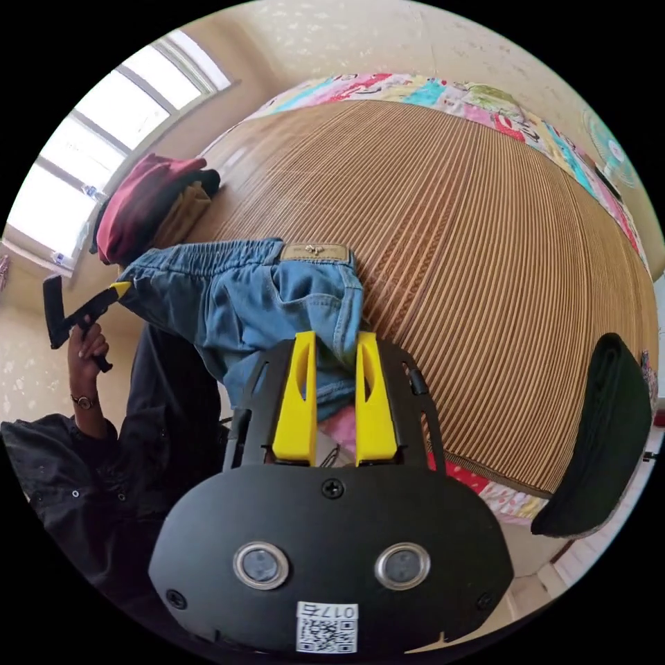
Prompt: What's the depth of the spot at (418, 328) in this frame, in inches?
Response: 8.4 in

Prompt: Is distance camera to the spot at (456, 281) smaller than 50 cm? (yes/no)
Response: Yes

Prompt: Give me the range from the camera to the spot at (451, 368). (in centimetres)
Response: 19.5 cm

